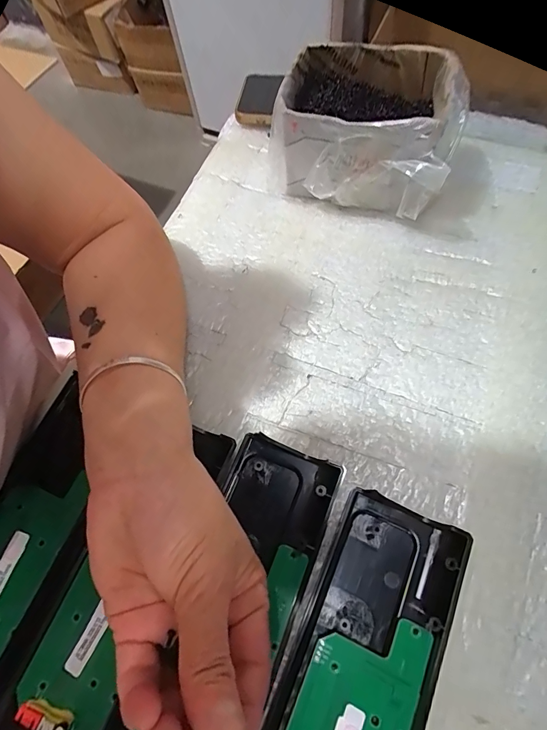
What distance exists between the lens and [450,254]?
322 mm

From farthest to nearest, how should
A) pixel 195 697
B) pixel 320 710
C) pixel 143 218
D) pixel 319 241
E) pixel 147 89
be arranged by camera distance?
1. pixel 147 89
2. pixel 319 241
3. pixel 143 218
4. pixel 320 710
5. pixel 195 697

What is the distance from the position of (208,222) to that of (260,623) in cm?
30.1

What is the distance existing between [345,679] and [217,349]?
21.5cm

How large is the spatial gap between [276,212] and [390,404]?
196 mm

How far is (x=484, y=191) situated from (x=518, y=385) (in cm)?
17.4

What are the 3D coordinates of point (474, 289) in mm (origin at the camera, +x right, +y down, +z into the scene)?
(156, -58, 304)

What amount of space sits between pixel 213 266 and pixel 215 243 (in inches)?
0.93

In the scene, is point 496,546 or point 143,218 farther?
point 143,218

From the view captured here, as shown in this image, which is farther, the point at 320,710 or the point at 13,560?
the point at 13,560

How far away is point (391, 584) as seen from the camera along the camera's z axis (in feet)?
0.741

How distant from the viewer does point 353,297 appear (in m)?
0.307

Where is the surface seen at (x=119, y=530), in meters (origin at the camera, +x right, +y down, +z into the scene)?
(-0.067, 0.072, 0.170)

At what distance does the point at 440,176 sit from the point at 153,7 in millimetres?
1716

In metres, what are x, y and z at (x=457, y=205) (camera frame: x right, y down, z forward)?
(0.157, -0.136, 0.335)

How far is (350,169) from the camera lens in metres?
0.311

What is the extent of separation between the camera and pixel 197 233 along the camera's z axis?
342mm

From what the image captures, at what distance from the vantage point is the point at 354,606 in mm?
222

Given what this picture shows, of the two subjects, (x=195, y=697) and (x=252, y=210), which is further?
(x=252, y=210)

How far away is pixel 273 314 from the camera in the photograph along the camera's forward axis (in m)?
0.304

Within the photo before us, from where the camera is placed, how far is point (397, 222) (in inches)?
13.24

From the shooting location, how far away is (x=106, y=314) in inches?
9.04

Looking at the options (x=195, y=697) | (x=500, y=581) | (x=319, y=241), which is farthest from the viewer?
(x=319, y=241)
